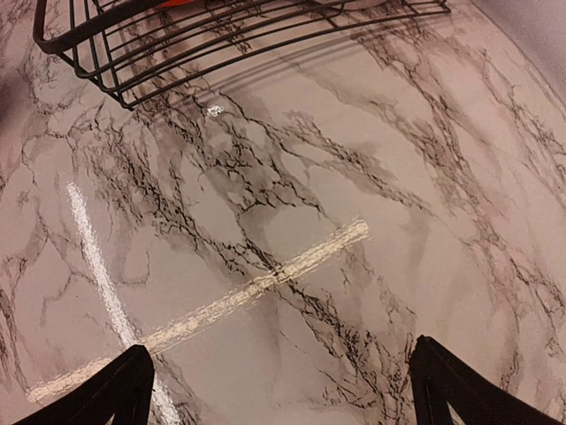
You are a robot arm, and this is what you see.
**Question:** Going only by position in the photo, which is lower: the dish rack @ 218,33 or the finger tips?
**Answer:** the finger tips

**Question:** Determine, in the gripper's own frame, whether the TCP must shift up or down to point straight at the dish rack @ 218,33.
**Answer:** up

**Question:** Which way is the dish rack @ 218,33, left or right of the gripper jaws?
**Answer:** left

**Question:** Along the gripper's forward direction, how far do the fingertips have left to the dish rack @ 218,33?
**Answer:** 23.7cm

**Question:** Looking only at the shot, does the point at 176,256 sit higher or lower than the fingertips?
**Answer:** higher

